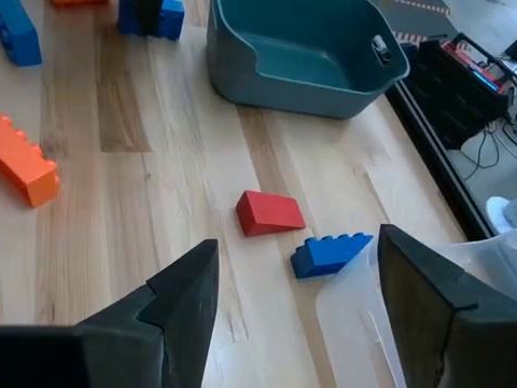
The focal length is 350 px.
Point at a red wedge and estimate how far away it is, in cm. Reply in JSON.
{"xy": [267, 211], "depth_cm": 28.3}
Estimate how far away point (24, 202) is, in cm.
24.3
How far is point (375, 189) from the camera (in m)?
0.367
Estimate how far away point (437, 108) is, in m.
1.915
